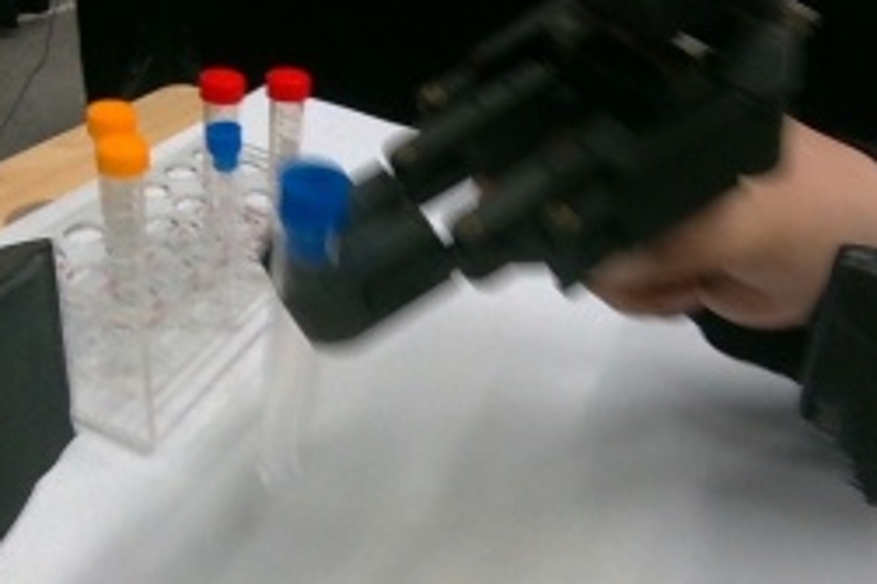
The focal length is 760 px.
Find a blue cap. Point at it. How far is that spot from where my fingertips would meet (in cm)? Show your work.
Where the fingertips would meet: pixel (428, 293), depth ≈ 11.4 cm
Blue cap: pixel (316, 180), depth ≈ 17.7 cm
Forward = object depth − fingertip depth = 17.7 − 11.4 = 6.3 cm
Right of the fingertips ≈ -2.1 cm
Down from the fingertips ≈ -2.2 cm
Total distance = √(forward² + right² + down²) = √(6.3² + (-2.1)² + (-2.2)²) = 7.0 cm
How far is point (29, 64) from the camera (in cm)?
229.2
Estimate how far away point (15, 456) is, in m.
0.077
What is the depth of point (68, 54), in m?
2.388
